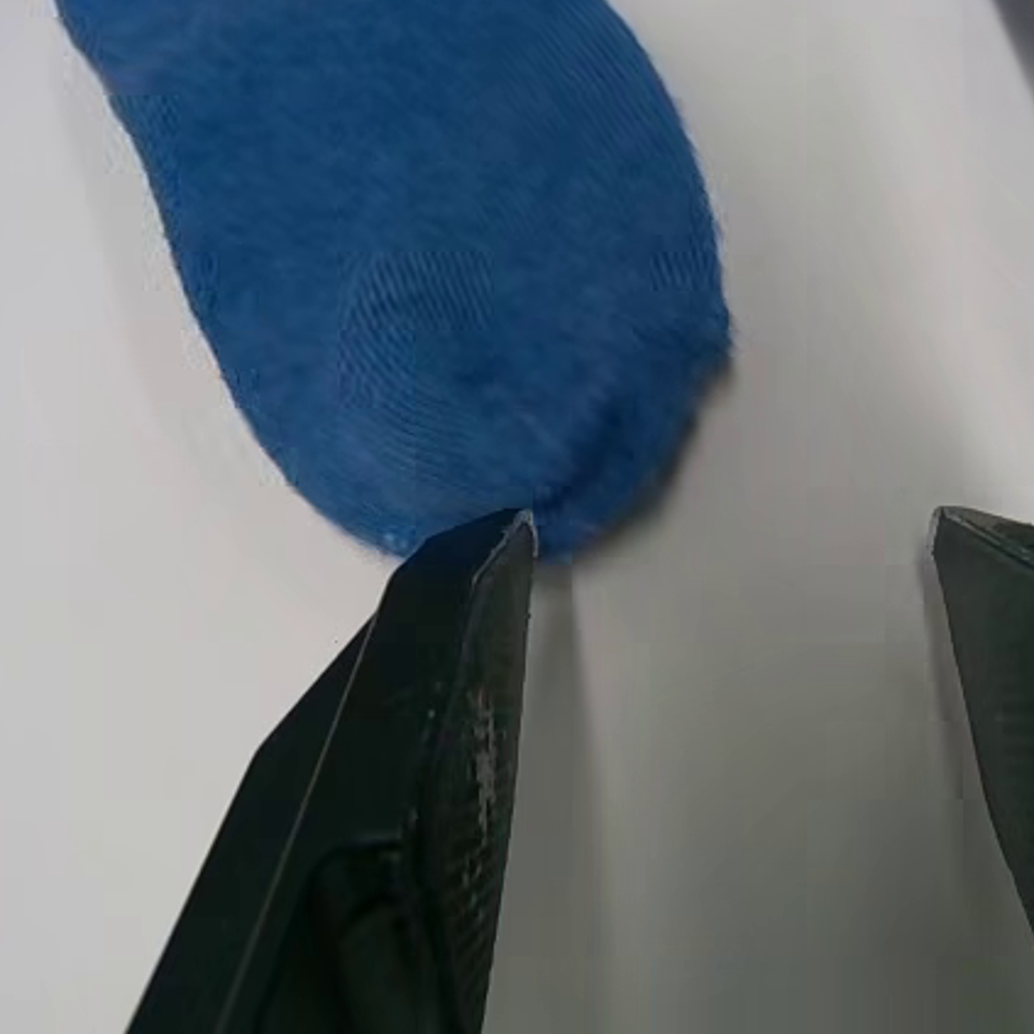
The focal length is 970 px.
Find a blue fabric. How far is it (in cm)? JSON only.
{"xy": [419, 160], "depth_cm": 11.9}
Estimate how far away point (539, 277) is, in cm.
11.0
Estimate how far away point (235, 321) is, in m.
0.123
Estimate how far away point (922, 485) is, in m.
0.115
